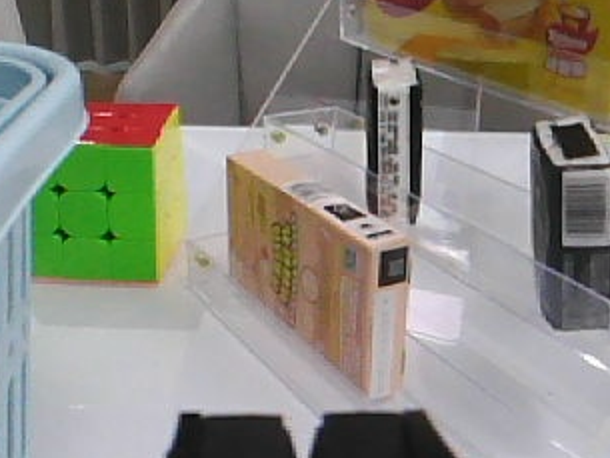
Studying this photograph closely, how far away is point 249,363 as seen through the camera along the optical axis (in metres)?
0.528

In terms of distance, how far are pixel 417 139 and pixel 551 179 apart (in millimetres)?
122

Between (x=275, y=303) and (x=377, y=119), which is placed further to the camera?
(x=275, y=303)

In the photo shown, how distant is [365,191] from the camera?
522 millimetres

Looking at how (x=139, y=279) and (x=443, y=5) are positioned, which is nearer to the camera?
(x=443, y=5)

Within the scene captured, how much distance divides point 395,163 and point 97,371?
191mm

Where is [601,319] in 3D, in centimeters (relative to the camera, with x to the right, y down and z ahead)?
(11.5, 3.5, 38.8)

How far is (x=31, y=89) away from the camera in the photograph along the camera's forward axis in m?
0.335

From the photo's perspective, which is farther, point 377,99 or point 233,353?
point 233,353

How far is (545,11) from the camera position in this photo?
457mm

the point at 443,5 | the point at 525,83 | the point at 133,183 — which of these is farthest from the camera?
the point at 133,183

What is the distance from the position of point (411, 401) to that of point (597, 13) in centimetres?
20.5

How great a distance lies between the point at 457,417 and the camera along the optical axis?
48.5cm

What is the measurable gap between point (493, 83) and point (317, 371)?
0.174 metres

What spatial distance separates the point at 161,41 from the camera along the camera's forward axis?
41.14 inches

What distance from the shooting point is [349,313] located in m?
0.482

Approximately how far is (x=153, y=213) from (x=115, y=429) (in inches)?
6.28

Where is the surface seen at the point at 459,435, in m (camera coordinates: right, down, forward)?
(0.073, 0.098, 0.470)

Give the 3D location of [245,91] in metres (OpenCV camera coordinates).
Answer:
(-0.067, -0.154, 1.093)

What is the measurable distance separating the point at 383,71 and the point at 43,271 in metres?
0.252

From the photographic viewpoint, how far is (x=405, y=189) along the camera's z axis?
0.504 metres

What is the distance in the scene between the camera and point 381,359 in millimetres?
478

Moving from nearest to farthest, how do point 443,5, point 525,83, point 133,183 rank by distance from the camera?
point 525,83 < point 443,5 < point 133,183
